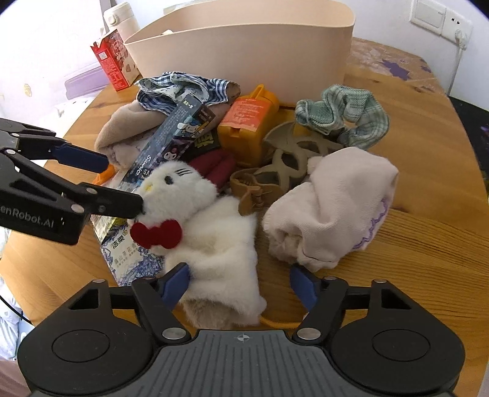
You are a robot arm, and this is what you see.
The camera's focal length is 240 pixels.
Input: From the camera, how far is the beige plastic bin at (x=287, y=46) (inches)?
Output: Approximately 6.6 in.
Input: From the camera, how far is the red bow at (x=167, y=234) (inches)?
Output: Approximately 6.2 in.
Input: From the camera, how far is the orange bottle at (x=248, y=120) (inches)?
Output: Approximately 7.2 in.
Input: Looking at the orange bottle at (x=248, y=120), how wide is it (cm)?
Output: Somewhere near 4.0 cm.
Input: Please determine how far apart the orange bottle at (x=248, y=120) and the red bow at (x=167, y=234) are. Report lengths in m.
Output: 0.111 m or so.
